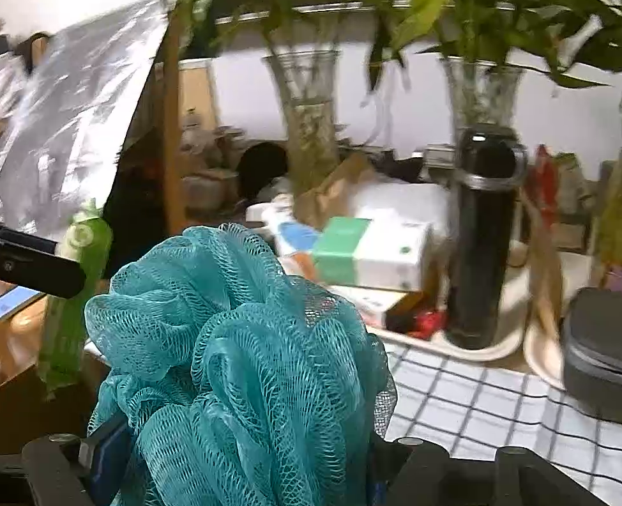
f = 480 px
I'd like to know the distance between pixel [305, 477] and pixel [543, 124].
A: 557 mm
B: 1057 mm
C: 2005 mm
B
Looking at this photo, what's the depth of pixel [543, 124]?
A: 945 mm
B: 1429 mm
A
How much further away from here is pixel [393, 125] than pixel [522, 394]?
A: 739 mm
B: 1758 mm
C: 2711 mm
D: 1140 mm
A
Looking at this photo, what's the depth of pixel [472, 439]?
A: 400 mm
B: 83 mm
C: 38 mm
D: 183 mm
A
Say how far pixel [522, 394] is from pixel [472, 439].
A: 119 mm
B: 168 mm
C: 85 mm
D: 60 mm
C
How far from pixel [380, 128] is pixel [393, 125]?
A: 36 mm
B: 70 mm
A
